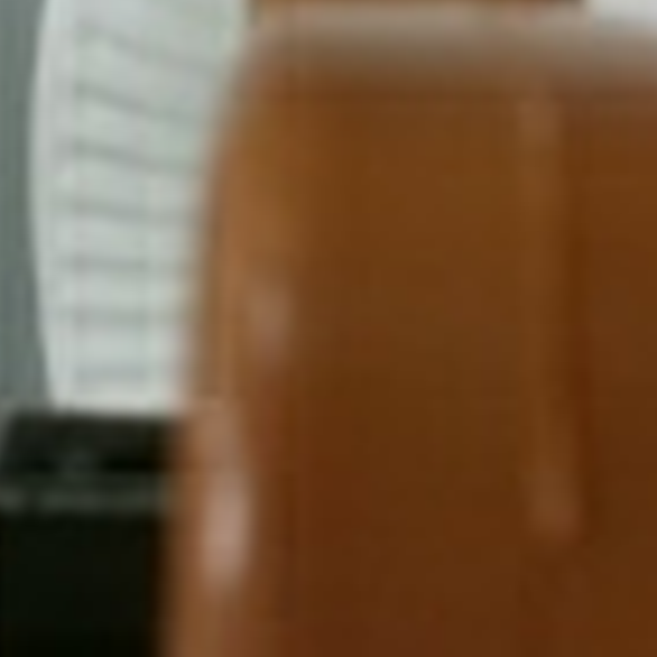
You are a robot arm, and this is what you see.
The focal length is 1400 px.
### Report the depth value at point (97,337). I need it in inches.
8.5 inches

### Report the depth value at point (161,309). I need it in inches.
8.3 inches

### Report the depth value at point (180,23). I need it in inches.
7.6 inches

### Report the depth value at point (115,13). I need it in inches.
7.7 inches

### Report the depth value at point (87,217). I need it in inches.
8.3 inches

